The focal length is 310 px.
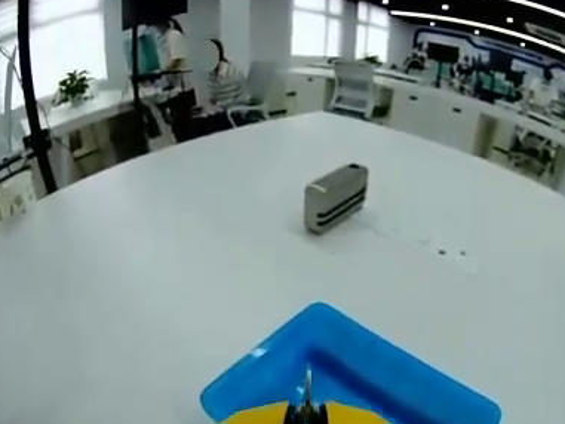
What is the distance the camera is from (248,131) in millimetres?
871

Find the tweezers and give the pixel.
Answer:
(309, 392)

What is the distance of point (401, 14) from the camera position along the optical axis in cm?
547.0

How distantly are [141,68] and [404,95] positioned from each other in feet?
6.540

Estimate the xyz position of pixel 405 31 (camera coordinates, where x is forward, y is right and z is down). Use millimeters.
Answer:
(5682, 2566, -4046)

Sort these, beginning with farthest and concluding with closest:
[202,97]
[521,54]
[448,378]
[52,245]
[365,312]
[521,54] > [202,97] > [52,245] > [365,312] > [448,378]

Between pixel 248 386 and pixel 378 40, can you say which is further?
pixel 378 40

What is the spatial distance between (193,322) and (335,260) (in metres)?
0.179

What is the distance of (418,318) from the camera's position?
0.928 feet

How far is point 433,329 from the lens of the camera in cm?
26.8

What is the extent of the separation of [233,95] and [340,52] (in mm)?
4622

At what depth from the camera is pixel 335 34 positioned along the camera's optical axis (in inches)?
219.71

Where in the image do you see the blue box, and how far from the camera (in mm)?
(418, 398), 184 mm

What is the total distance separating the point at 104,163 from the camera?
7.956ft

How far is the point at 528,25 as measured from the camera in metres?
3.207

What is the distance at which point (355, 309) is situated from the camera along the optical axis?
29.7 cm

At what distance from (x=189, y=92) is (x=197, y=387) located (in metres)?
2.523

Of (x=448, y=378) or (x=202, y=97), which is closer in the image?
(x=448, y=378)

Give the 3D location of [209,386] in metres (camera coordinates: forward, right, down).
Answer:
(0.170, -0.047, 0.107)
